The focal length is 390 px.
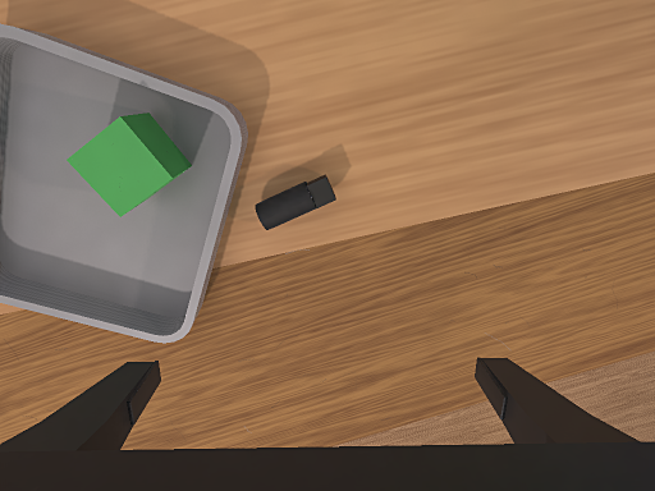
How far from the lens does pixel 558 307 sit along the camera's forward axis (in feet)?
0.95

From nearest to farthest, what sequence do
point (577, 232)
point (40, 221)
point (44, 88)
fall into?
1. point (44, 88)
2. point (40, 221)
3. point (577, 232)

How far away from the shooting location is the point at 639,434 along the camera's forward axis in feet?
4.11

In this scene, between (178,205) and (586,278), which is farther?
(586,278)

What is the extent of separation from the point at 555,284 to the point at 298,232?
0.19 m

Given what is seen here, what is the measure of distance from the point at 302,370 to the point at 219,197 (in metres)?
0.15

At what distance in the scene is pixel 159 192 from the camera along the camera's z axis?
24.0cm

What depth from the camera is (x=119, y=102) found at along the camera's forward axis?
220mm

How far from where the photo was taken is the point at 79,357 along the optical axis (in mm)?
286

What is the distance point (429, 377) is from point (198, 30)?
0.29m

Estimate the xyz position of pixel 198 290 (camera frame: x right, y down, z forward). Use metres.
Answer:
(-0.080, 0.028, 0.242)

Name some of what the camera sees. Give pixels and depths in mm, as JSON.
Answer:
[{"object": "tray", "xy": [71, 223], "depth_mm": 244}, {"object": "cube", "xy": [129, 161], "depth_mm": 196}, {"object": "plug", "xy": [294, 202], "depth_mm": 230}]

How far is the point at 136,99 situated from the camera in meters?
0.22

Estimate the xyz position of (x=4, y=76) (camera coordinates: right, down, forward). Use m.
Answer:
(-0.174, -0.091, 0.209)

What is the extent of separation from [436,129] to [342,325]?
15.0 cm

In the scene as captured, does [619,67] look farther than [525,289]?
No

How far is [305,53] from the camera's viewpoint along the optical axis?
0.22 meters

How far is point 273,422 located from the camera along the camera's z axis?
0.32 meters
